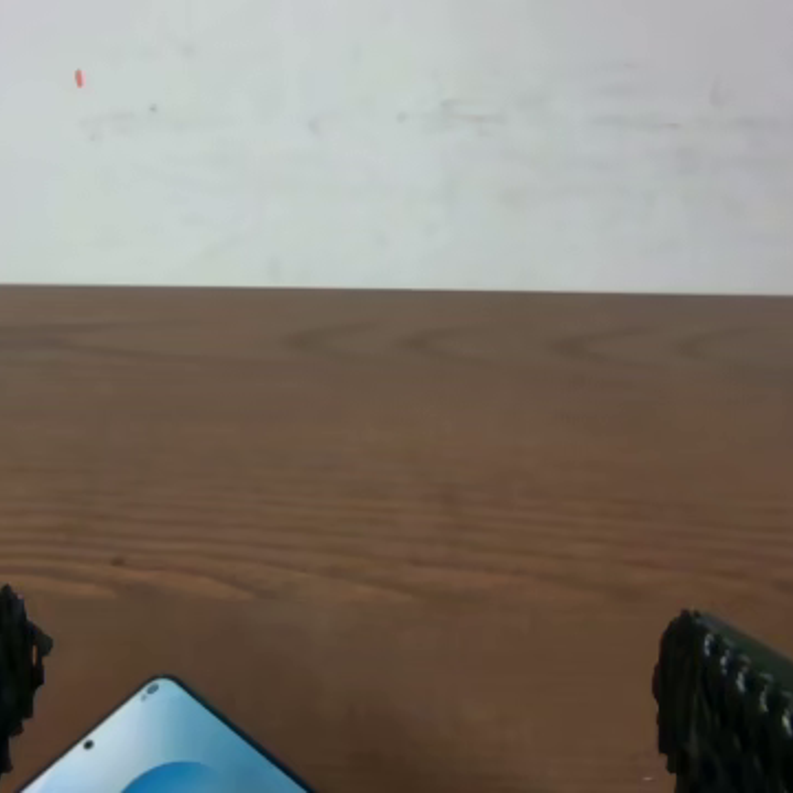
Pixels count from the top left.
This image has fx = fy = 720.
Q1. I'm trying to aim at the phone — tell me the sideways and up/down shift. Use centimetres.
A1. 6 cm to the left and 15 cm down

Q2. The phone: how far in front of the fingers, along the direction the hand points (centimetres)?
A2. approximately 10 cm

